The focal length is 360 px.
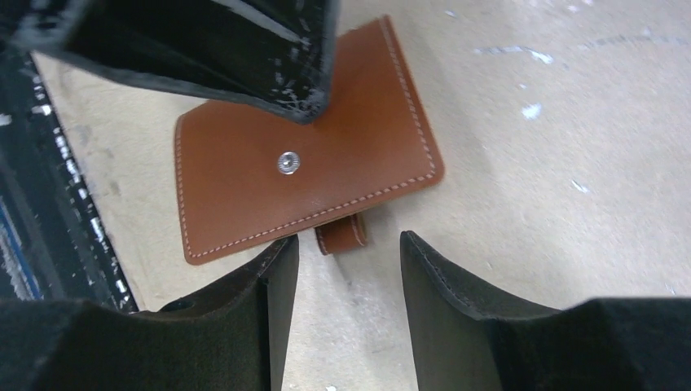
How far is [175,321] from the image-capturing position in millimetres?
45

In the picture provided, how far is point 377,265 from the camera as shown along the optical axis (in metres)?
0.169

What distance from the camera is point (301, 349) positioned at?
184 mm

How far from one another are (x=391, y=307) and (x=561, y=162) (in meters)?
0.098

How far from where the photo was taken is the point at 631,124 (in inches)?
5.41

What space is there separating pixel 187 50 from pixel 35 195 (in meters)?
0.201

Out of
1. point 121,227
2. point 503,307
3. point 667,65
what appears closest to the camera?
point 503,307

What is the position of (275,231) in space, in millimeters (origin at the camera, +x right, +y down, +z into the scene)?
(-30, 12, 139)

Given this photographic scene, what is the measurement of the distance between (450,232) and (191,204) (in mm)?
114

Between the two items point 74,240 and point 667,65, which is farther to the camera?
point 74,240

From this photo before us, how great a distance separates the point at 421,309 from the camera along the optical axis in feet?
0.335

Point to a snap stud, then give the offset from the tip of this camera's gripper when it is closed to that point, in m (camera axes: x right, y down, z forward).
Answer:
(287,162), offset (-0.024, -0.031, -0.009)

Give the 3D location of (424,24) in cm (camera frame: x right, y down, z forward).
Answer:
(3.1, -7.6, 15.0)

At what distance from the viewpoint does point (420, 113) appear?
0.418ft

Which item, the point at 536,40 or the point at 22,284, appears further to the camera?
the point at 22,284

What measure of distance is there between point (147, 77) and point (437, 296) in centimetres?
7.8

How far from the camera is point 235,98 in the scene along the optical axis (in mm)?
95

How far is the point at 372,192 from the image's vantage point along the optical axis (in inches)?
5.08
